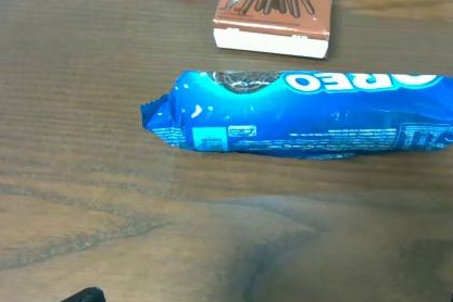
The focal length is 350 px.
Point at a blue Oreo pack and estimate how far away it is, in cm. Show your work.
Position in the image: (321, 111)
Edge pixels: (321, 158), (324, 72)
Span in the image = √((324 - 321)² + (158 - 72)²) = 86 px
Physical span ≈ 4.7 cm
Distance from the camera = focal length × physical span / span in the image = 350 × 4.7 / 86 = 19.1 cm
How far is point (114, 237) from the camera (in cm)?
18.1
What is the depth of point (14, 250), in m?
0.175
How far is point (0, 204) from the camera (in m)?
0.185
